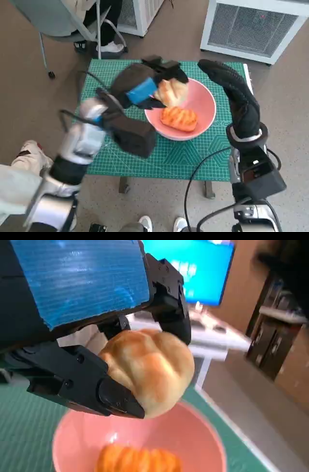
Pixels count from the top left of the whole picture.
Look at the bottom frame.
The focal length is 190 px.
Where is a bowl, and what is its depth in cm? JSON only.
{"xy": [202, 433], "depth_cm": 24.3}
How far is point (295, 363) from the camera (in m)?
1.888
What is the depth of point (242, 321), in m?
2.717
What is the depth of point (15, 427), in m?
0.307
